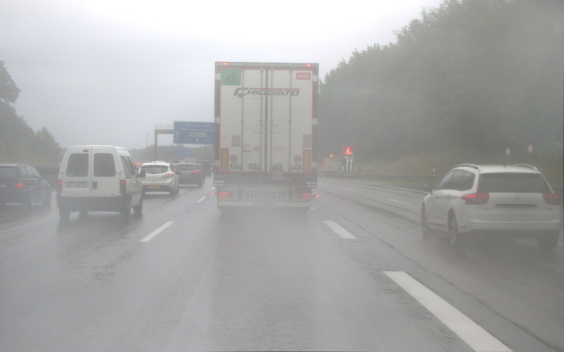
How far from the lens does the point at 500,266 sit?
15.8 meters

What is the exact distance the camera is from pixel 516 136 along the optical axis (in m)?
75.6

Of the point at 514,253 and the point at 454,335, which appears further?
the point at 514,253

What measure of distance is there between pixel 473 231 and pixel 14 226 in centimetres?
1730

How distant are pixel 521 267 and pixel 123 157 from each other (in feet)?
39.7

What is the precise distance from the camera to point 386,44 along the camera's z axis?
80.8 ft

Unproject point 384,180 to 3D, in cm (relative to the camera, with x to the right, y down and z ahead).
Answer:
(258, 19, 2484)

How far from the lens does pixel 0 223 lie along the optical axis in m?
29.6

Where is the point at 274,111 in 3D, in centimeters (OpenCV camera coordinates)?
(-15, -149, 2494)

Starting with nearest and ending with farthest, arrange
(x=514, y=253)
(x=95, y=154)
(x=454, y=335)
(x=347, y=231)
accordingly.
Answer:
(x=454, y=335), (x=514, y=253), (x=347, y=231), (x=95, y=154)

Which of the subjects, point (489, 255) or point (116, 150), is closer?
point (489, 255)

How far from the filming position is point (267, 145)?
81.8 ft

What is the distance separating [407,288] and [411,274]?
1.45m

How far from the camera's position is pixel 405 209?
24.8 metres

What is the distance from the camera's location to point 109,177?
24.8 metres

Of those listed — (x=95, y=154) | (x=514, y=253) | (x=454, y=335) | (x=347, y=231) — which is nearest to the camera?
(x=454, y=335)

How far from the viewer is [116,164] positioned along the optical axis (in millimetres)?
24888

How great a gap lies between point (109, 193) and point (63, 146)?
160cm

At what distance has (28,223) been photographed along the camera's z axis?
2979cm

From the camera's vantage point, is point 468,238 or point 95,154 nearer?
point 468,238

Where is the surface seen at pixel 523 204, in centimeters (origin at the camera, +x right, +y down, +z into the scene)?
(382, 51, 1579)

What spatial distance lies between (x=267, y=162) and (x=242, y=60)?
2.56m

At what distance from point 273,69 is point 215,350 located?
23.0 feet
